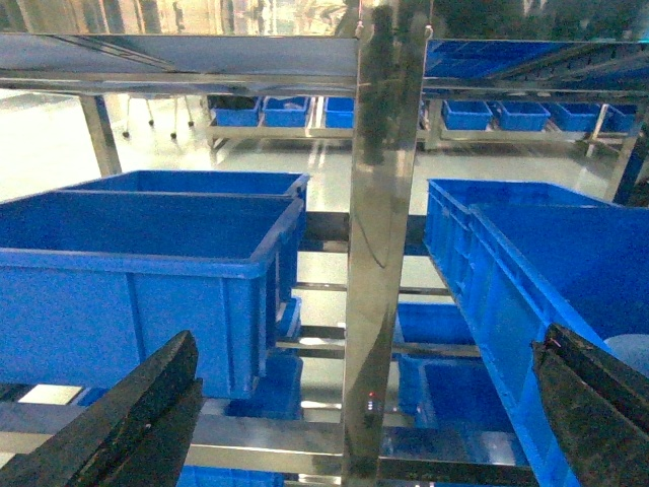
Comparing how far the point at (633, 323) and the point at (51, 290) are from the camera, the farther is the point at (633, 323).
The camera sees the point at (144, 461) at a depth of 7.5 cm.
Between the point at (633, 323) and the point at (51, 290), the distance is 77.4 cm.
